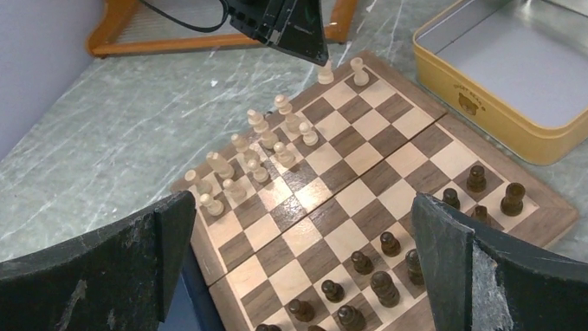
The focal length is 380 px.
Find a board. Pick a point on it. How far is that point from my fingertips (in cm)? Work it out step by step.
Where the fingertips would meet: pixel (302, 203), depth: about 14.9 cm
Board: pixel (395, 149), depth: about 37.1 cm
Forward = object depth - fingertip depth = 37.1 - 14.9 = 22.2 cm
Right of the fingertips: about 8.3 cm
Down from the fingertips: about -2.5 cm
Total distance = sqrt(forward^2 + right^2 + down^2) = sqrt(22.2^2 + 8.3^2 + (-2.5)^2) = 23.8 cm
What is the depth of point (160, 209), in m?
0.126
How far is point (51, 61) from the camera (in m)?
0.669
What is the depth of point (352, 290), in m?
0.310
